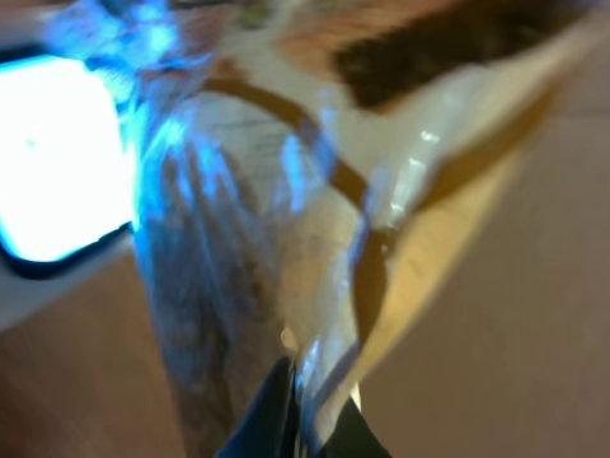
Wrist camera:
Could you estimate how far the spot at [19, 103] is from the camera? About 126 millimetres
Could you estimate how far the spot at [609, 397] is from the camera? About 322 millimetres
Could you estimate how far the spot at [400, 370] is from the camera? About 352 millimetres
